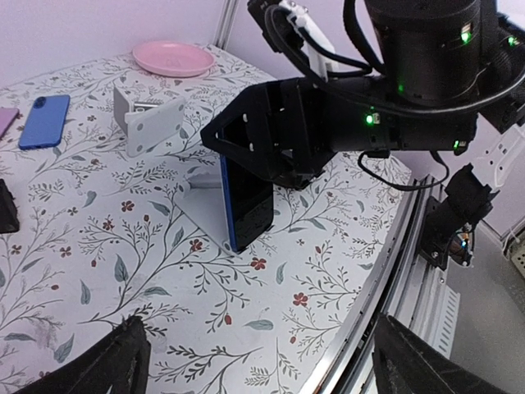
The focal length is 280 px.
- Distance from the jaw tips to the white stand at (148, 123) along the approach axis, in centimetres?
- 29.0 centimetres
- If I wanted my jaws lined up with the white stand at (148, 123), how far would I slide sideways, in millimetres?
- 150 millimetres to the left
